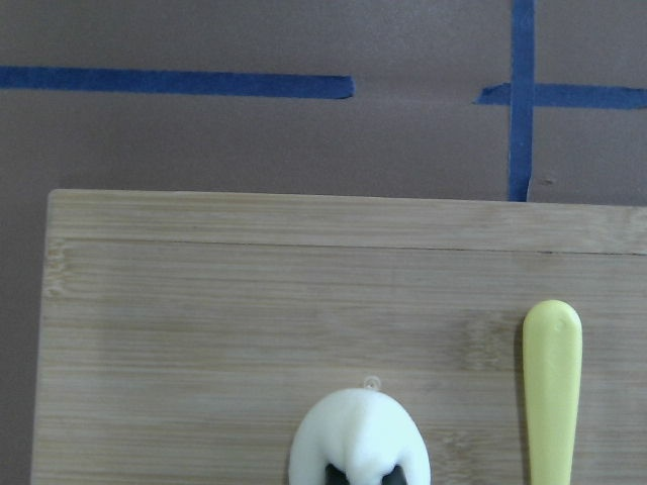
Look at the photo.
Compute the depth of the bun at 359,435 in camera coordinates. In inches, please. 6.0 in.
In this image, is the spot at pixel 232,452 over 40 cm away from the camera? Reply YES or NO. NO.
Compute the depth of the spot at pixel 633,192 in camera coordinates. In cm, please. 19.7 cm.
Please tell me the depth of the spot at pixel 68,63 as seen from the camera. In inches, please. 7.8 in.
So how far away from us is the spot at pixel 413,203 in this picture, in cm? 18.1 cm.
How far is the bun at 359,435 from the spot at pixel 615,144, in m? 0.160 m.
